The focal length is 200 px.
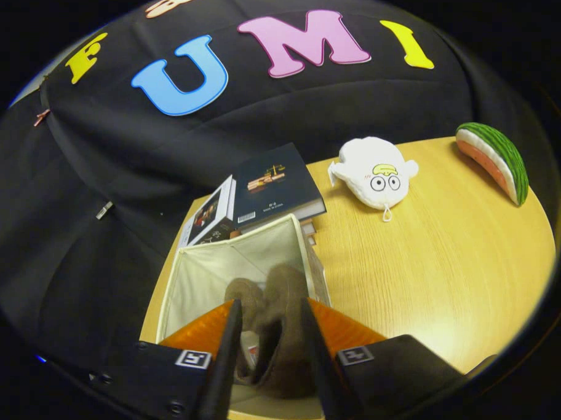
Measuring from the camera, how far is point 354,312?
0.269m

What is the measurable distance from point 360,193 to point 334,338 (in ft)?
1.161

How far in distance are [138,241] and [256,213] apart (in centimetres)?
75.2

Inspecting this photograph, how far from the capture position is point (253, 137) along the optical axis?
0.640 m

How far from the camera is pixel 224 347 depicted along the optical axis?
0.074 meters

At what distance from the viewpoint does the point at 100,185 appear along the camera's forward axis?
1.991 ft

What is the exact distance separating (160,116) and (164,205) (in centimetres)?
43.1

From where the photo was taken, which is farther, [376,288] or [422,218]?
[422,218]

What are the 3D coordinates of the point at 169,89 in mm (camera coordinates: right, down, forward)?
(-355, -467, 474)

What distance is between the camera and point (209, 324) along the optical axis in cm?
9.8

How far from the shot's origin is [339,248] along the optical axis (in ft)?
1.215

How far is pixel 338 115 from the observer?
0.593m

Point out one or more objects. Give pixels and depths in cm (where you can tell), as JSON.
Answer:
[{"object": "desk", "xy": [438, 269], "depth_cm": 25.8}, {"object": "open storage box", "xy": [198, 272], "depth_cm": 29.7}, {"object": "brown shoe", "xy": [275, 327]}]

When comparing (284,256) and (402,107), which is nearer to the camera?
(284,256)

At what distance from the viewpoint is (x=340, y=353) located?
0.062 meters

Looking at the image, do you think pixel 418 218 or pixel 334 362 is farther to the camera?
pixel 418 218

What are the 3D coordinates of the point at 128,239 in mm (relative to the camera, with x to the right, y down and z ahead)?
(-679, 140, 711)

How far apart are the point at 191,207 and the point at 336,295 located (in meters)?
0.645
